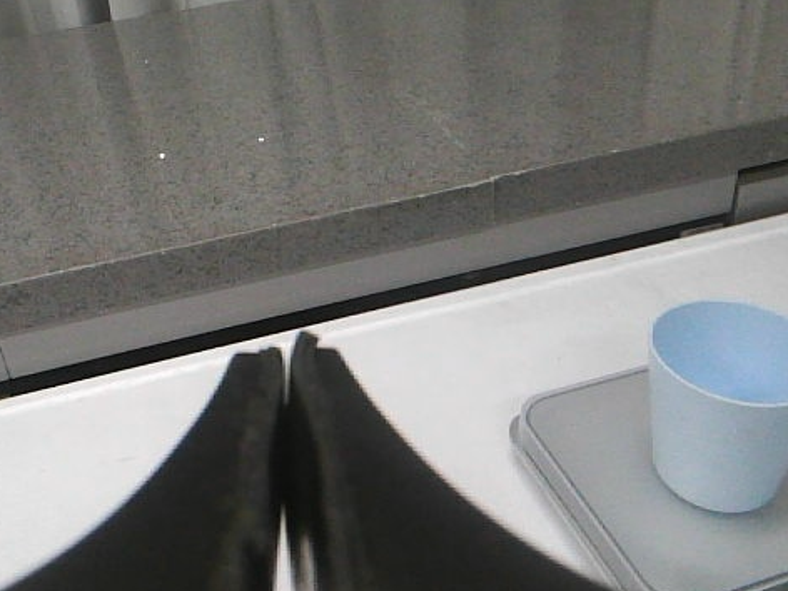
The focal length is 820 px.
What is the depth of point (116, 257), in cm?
56.2
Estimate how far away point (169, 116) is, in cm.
78.2
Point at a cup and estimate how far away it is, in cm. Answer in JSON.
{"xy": [733, 366], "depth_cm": 40.9}
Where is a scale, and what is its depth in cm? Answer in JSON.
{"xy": [728, 580], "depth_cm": 37.5}
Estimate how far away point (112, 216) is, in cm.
61.5
